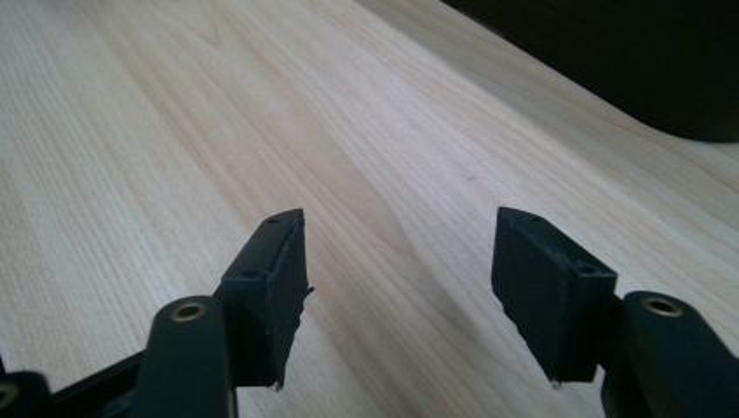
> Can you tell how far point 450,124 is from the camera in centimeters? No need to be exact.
About 16 cm.
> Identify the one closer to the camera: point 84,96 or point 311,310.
That would be point 311,310.
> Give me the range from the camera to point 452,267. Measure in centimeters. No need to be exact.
Close to 13 cm.
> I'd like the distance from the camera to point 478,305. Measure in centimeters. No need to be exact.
Roughly 12 cm.
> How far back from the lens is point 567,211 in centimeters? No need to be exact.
It's roughly 14 cm from the lens.
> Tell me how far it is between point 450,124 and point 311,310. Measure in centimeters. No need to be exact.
The distance is about 9 cm.
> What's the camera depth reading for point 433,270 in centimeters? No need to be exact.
Close to 13 cm.
